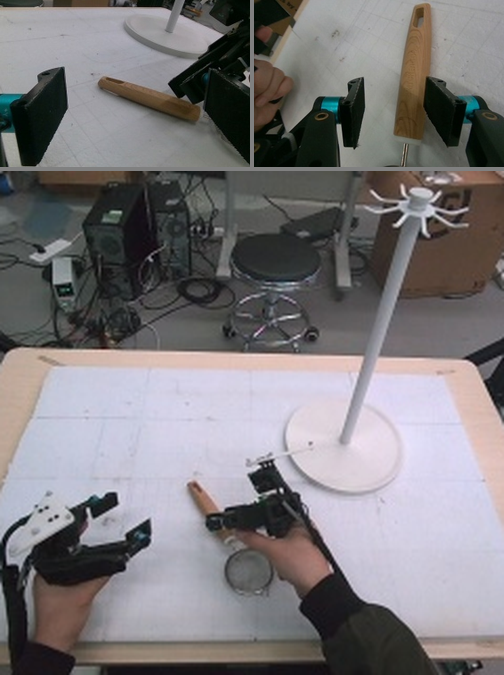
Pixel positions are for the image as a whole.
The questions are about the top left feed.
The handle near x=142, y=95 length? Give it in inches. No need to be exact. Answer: 5 inches.
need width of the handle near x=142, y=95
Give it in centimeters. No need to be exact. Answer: 2 centimeters.
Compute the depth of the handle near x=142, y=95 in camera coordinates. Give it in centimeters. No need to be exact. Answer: 22 centimeters.
